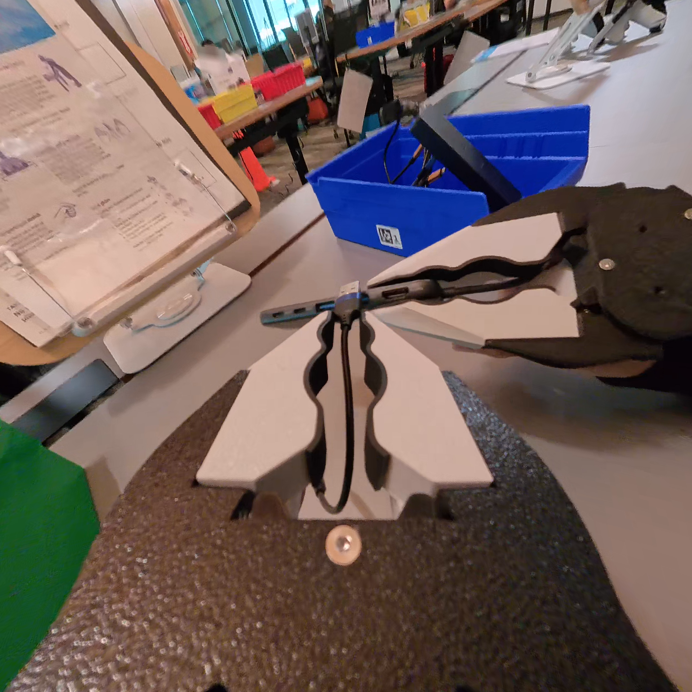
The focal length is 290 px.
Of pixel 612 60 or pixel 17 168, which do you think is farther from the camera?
pixel 612 60

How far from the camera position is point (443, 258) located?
0.512ft

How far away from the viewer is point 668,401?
0.673 ft

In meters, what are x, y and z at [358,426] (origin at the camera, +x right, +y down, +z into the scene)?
(0.011, 0.071, 0.257)

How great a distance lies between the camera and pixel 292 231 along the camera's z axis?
0.56 metres

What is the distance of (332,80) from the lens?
333.5cm

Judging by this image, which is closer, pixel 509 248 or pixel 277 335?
pixel 509 248

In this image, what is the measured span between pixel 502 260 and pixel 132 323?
1.693ft

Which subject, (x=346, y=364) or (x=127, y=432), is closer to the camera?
(x=346, y=364)

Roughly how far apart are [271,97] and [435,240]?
2144mm

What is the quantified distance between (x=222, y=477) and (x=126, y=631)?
1.04 inches

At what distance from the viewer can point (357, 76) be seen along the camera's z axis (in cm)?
277.2

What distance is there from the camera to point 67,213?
0.984 feet

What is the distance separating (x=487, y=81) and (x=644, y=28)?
0.43m

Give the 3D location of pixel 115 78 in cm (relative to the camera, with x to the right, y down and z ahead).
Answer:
(-25.7, -29.9, 32.4)

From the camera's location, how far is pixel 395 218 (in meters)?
0.36

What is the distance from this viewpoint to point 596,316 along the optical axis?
0.14 meters

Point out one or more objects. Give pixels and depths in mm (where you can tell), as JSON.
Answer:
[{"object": "cable", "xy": [348, 393]}, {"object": "hub", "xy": [299, 313], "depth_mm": 176}, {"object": "counter", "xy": [561, 393], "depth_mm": 229}]
